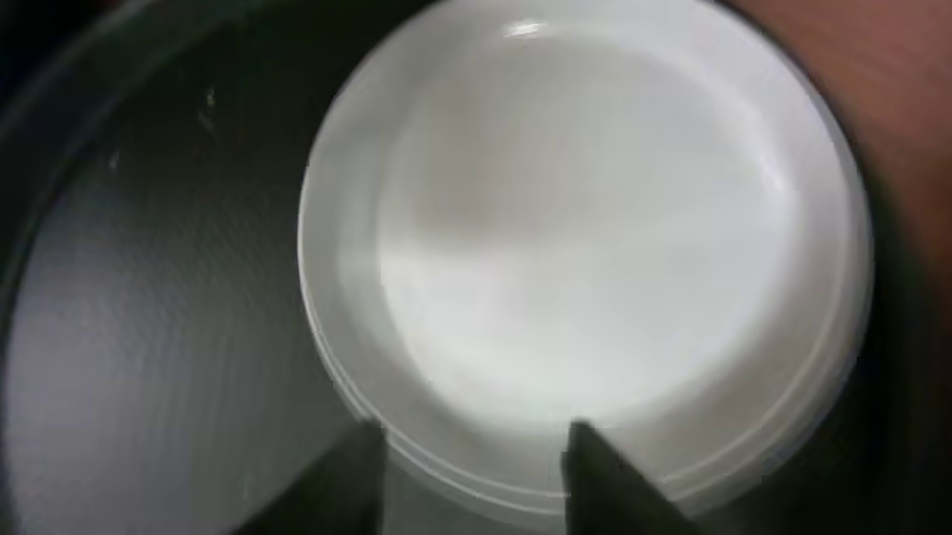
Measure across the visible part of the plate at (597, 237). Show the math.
True size ≈ 19.9 cm
Edges: (299, 264), (870, 264)
Size in the image = 870 - 299 = 571 px
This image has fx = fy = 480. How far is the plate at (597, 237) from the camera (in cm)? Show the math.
Distance from the camera = focal length × true size / size in the image = 480 × 19.9 / 571 = 16.7 cm
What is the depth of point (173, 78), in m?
0.202
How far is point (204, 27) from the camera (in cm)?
20.1
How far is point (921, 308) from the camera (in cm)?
17.0
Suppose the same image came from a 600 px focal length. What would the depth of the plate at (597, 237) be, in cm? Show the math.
Distance from the camera = focal length × true size / size in the image = 600 × 19.9 / 571 = 20.9 cm
